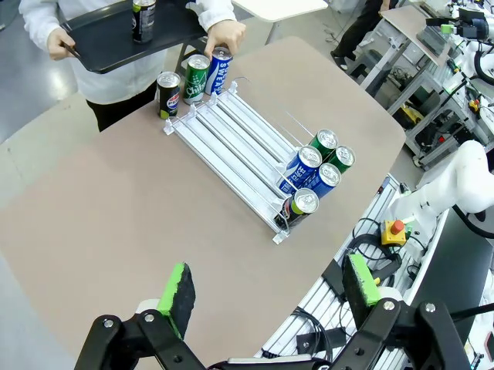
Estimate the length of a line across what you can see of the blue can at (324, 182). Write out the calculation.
True size ≈ 4.8 cm
Opposite edges: (315, 172), (331, 189)
Apparent size = √((331 − 315)² + (189 − 172)²) = 23 px
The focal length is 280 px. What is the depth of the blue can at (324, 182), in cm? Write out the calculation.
Depth = focal length × true size ÷ apparent size = 280 × 4.8 ÷ 23 = 58.4 cm
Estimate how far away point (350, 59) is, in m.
2.456
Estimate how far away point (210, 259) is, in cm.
55.8
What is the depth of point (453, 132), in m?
1.939
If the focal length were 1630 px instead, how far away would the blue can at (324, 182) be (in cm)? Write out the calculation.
Depth = focal length × true size ÷ apparent size = 1630 × 4.8 ÷ 23 = 340.2 cm
